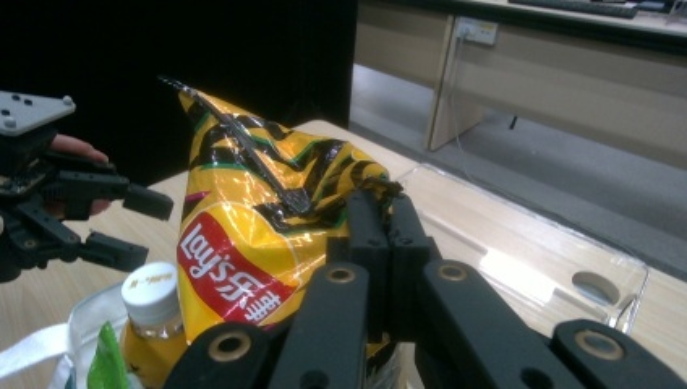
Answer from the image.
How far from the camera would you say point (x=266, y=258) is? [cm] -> Looks like 12.2 cm.
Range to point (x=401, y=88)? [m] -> About 2.637 m from the camera.
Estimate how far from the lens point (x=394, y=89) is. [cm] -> Point (x=394, y=89) sits about 261.6 cm away.
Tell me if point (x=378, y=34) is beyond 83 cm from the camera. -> Yes.
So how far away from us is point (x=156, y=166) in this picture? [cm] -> Close to 129.2 cm.
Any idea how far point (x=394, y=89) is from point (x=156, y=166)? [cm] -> That's roughly 183.0 cm.
